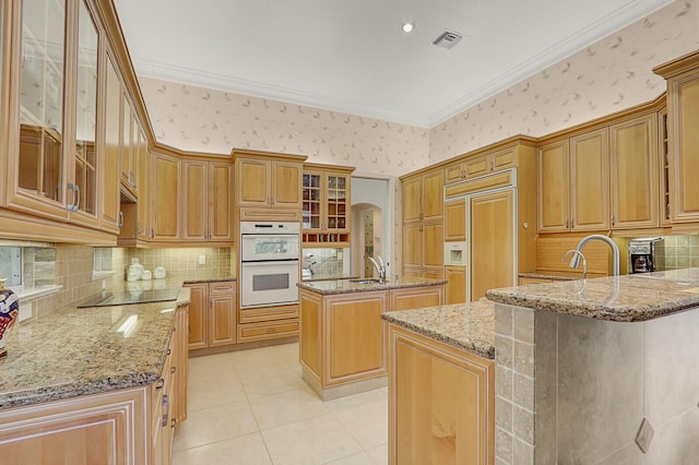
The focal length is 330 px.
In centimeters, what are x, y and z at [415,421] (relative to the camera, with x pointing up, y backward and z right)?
(-83, -145, 29)

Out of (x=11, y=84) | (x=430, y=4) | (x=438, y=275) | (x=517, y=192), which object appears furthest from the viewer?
(x=438, y=275)

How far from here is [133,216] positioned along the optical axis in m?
2.73

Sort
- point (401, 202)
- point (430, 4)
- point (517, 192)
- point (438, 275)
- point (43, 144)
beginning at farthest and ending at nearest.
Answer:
point (401, 202), point (438, 275), point (517, 192), point (430, 4), point (43, 144)

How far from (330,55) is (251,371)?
3.65m

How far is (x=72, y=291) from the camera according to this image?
2.21 meters

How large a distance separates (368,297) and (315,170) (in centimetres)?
244

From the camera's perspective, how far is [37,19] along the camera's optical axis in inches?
38.2

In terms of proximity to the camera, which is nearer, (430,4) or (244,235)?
(430,4)

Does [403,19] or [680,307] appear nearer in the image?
[680,307]

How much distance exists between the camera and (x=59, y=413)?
926 millimetres

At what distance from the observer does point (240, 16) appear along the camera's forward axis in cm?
325

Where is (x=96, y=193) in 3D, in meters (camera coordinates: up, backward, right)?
(0.18, -1.51, -1.15)

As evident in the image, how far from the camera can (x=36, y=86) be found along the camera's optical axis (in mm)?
962

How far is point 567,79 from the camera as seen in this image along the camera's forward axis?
3773mm

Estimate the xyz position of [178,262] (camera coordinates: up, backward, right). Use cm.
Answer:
(-39, -425, -219)

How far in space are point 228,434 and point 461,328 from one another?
1.84 meters

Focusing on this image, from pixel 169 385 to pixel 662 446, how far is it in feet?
7.17

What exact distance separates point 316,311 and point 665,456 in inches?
86.3

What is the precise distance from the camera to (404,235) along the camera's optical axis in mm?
5734

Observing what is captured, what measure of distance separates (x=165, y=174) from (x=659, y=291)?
4.33m

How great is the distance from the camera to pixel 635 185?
3.01 metres
